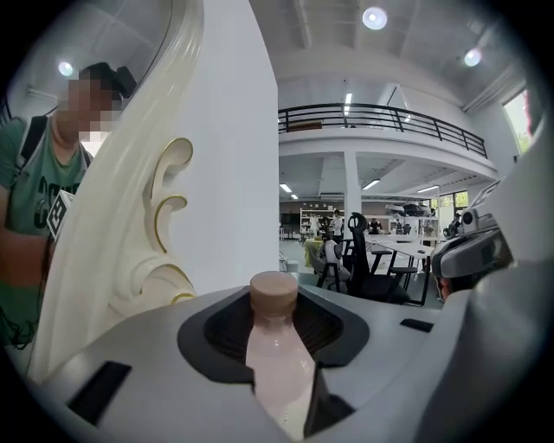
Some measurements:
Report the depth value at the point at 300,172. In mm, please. 3387 millimeters
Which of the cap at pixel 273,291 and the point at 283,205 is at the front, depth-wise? the cap at pixel 273,291
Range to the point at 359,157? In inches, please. 83.2 inches
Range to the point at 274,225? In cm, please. 57.8 centimeters
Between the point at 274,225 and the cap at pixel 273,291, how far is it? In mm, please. 492 millimeters
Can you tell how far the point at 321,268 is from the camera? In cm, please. 130.8 centimeters
